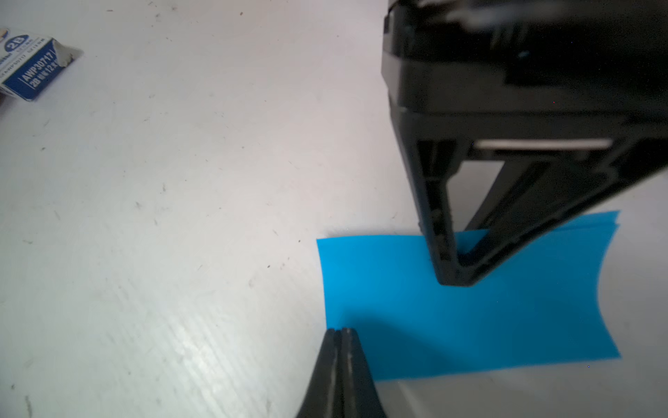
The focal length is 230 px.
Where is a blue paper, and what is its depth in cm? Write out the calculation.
Position in the image: (525, 318)
Opposite edges: (326, 312), (597, 287)
Span in pixels = sqrt((597 - 326)^2 + (312 - 287)^2) = 272 px
Physical span ≈ 12.6 cm
Distance = focal length * physical span / span in pixels = 230 * 12.6 / 272 = 10.7 cm
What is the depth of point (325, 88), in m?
0.16
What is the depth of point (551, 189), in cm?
7.7
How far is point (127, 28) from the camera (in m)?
0.20
